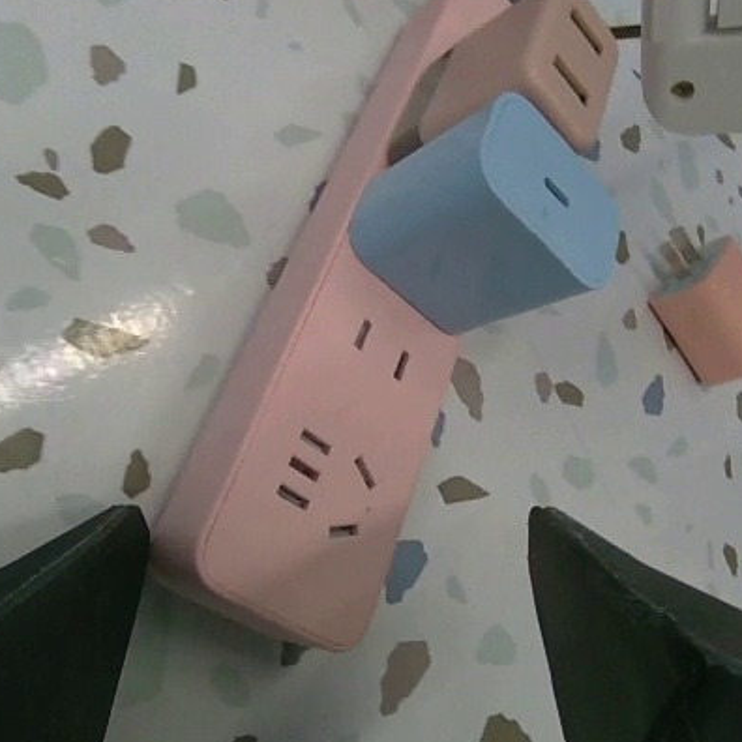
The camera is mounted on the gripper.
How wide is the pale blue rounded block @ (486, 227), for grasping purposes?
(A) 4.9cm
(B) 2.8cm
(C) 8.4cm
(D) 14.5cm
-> (A)
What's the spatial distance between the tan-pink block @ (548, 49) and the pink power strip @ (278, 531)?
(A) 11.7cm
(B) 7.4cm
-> (A)
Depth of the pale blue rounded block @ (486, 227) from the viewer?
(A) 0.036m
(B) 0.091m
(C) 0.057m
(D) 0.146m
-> (D)
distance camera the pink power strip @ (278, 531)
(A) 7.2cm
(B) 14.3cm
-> (B)
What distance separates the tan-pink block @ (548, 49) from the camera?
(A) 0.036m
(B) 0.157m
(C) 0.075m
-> (B)
